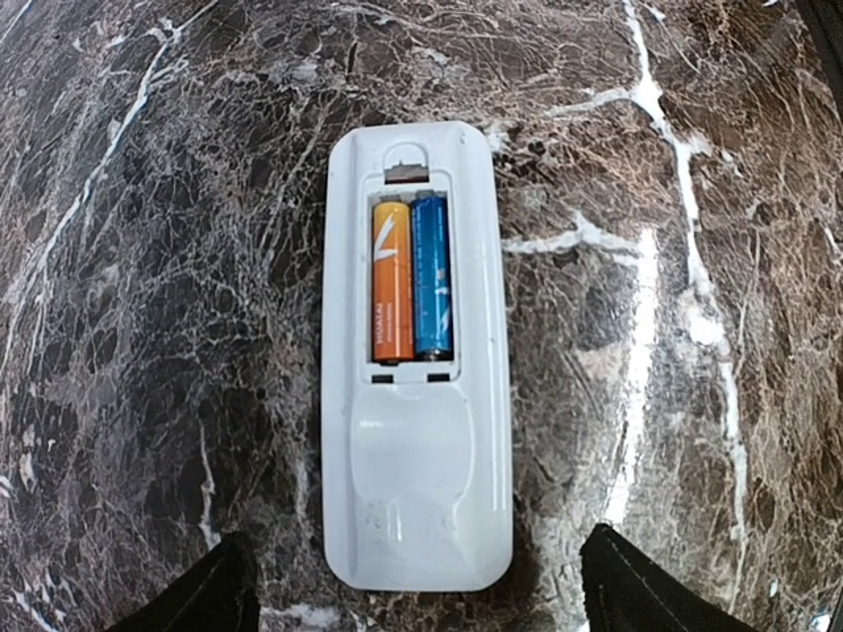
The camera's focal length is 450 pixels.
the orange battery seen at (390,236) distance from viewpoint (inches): 5
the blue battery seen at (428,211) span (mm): 43
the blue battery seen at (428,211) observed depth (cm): 12
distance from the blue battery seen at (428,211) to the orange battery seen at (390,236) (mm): 12
